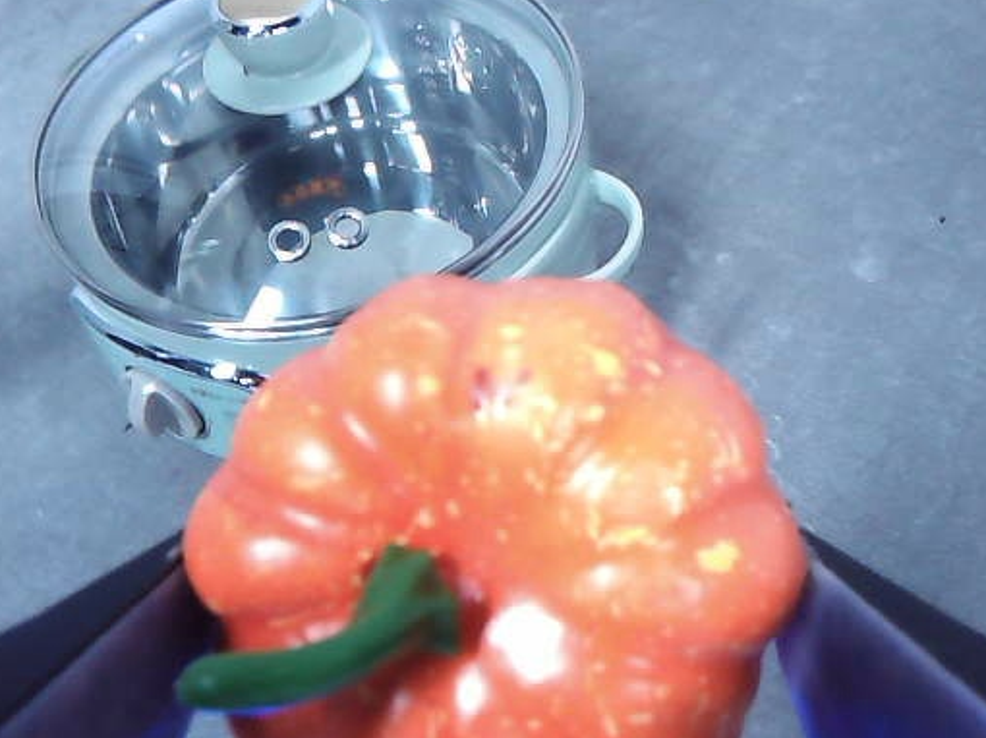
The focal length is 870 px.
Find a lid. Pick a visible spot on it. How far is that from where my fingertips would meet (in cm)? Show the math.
Where the fingertips would meet: at (496, 540), depth ≈ 13.4 cm
Lid: at (294, 180), depth ≈ 49.6 cm
Ahead = object depth - fingertip depth = 49.6 - 13.4 = 36.2 cm
Right of the fingertips ≈ -11.5 cm
Down from the fingertips ≈ -13.5 cm
Total distance = √(ahead² + right² + down²) = √(36.2² + (-11.5)² + (-13.5)²) = 40.3 cm
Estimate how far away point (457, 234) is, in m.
0.49
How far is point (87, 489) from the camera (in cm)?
44.9
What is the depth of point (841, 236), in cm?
49.3
